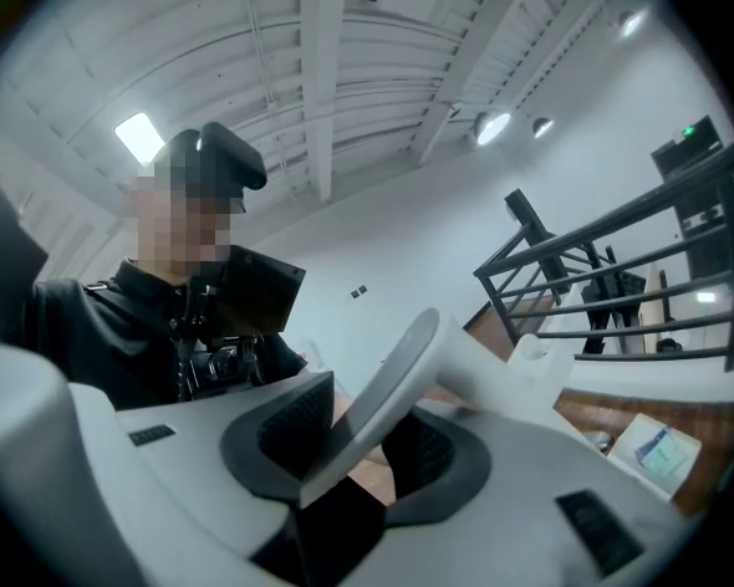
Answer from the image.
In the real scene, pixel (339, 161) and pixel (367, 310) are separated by 201 cm, point to point.
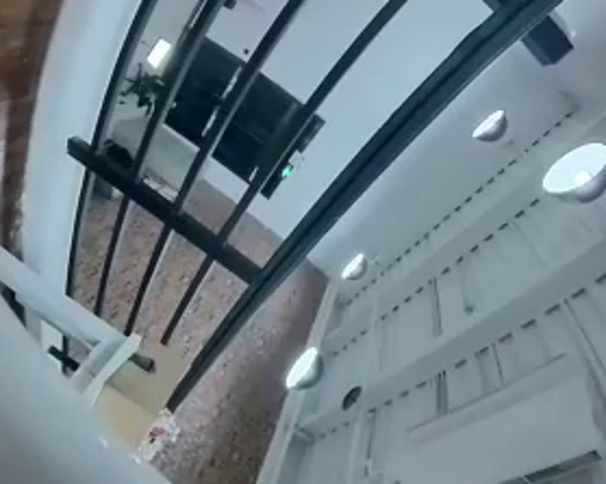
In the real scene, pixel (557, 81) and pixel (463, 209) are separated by 249 cm, point to point.
